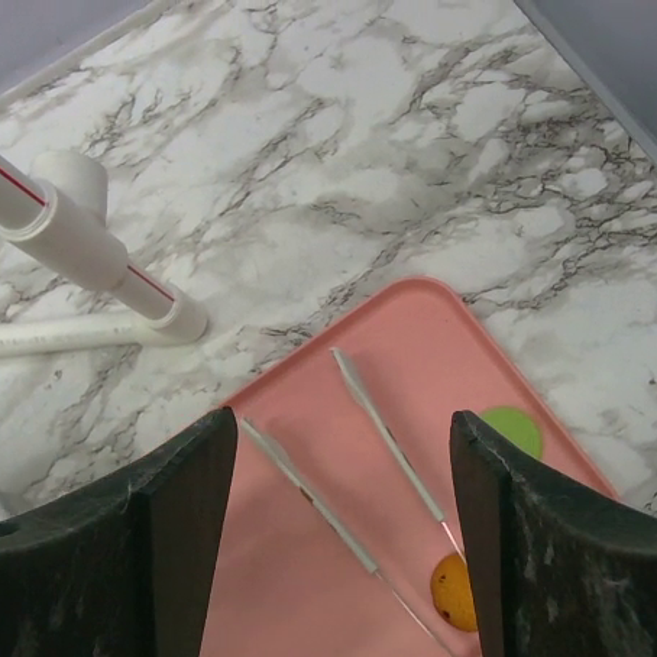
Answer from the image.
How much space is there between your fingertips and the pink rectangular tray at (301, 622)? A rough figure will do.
roughly 25 cm
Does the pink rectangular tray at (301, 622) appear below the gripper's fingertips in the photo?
yes
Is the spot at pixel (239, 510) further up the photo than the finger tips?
no
